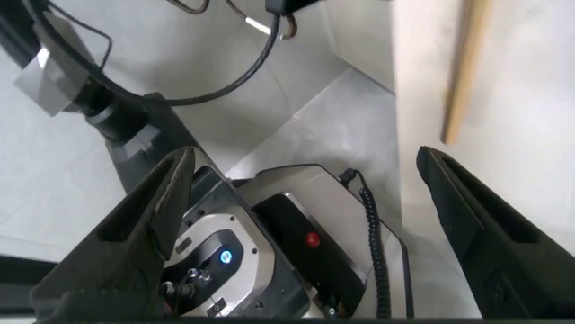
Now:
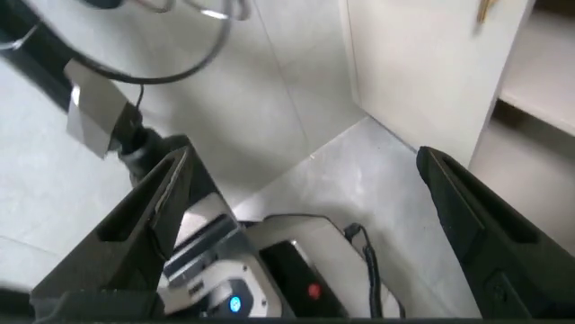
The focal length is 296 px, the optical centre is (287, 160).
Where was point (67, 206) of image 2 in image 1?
[42, 192]
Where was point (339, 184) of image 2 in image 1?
[326, 141]
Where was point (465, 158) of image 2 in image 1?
hidden
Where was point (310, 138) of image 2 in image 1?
[291, 96]
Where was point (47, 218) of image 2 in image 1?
[22, 206]
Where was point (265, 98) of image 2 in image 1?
[235, 56]
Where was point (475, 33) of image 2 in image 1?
out of view
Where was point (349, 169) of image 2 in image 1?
[335, 126]
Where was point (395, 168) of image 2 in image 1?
[382, 119]
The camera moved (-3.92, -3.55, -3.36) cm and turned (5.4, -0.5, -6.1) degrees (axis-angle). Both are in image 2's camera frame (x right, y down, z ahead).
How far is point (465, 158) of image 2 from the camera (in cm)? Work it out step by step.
In image 1: hidden, so can't triangulate
Depth by eye ≈ 61.8 cm
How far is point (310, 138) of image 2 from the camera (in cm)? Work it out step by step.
In image 1: (291, 96)
Lens distortion: small
Corrected for the turn = (291, 96) rotated by (-5.4, 0.5, 6.1) degrees = (299, 126)
Disparity in y = 126 − 138 = -12 px
Pixels from centre = 126 − 160 = -34 px
Depth = (focal length × move down − pixels from centre × move ahead) ÷ disparity = (296 × (-3.55) − (-34) × (-3.36)) ÷ (-12) = (-1050.8 − 114.24) ÷ (-12) = -1165.04 ÷ (-12) = 97.1 cm
